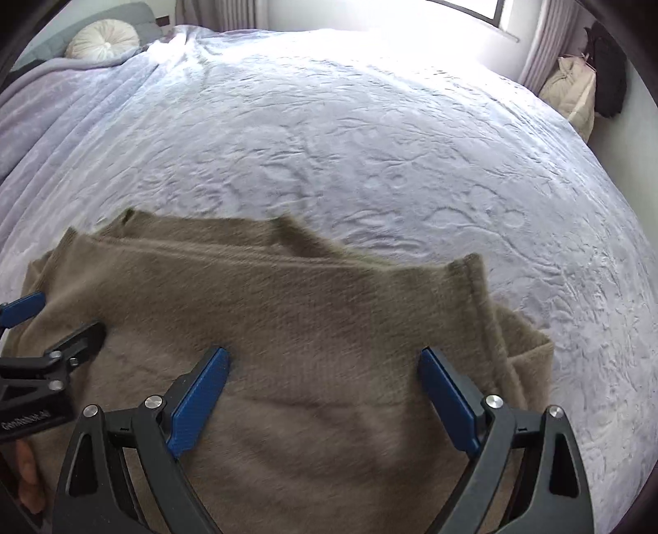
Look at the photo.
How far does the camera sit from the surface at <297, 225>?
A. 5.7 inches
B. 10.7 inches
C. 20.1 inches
A.
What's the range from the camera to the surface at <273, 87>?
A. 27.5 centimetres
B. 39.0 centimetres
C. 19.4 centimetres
A.
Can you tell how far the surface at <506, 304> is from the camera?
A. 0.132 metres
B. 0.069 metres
A.
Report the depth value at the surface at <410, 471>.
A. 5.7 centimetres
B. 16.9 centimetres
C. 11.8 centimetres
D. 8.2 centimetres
D.
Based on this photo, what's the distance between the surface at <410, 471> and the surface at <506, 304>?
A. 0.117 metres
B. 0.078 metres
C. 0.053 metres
A.
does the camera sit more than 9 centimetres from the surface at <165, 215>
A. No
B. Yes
B.
